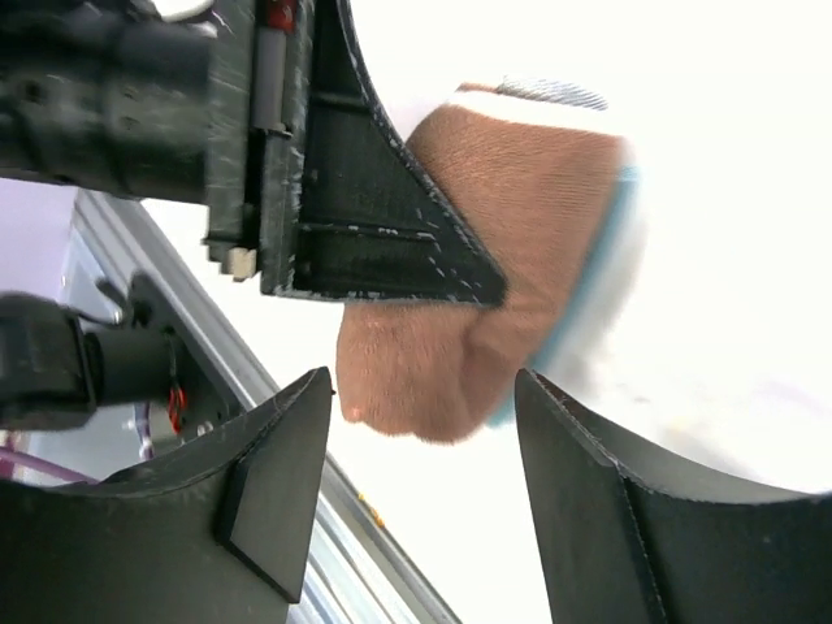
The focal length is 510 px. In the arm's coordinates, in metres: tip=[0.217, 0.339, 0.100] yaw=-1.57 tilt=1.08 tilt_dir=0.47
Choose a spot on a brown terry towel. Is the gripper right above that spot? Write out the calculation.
Brown terry towel: at (524, 159)
Spot straight below the gripper: (559, 366)
Gap right in the picture ≈ 0.015 m (measured parallel to the ground, though from here the point appears left of the landing spot)
Gap up in the picture ≈ 0.072 m
Picture right, in the arm's axes = (cos(yaw), sin(yaw)) = (cos(-1.57), sin(-1.57)) = (0.001, -1.000)
Picture up, in the arm's axes = (-sin(yaw), cos(yaw)) = (1.000, 0.001)
Move = gap right × picture right + gap up × picture up = 0.015 × (0.001, -1.000) + 0.072 × (1.000, 0.001) = (0.072, -0.015) m
Target = tip + move = (0.217, 0.339) + (0.072, -0.015) = (0.289, 0.324) m
Length of the move = √(0.072² + (-0.015)²) = 0.074 m
Lined up (within 0.02 m)? 0.074 ≥ 0.02, so no
